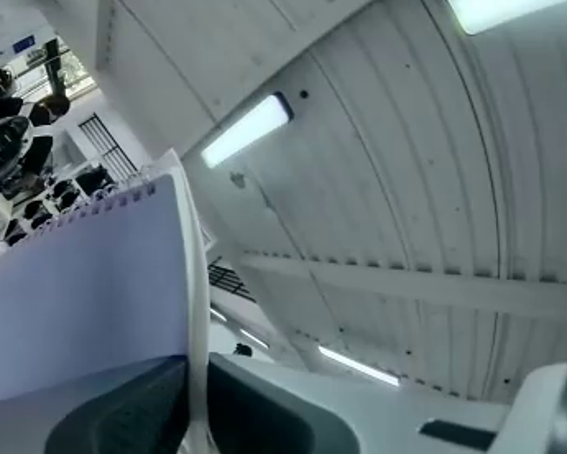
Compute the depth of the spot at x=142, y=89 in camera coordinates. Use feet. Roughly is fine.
Approximately 9 ft

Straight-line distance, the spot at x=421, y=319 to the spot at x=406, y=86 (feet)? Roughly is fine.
Approximately 7 ft

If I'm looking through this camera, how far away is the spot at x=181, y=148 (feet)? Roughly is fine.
Approximately 9 ft

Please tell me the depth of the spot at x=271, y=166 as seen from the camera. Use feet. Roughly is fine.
Approximately 8 ft

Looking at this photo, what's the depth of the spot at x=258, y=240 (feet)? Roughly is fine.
Approximately 12 ft

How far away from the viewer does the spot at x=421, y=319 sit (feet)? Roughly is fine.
Approximately 8 ft

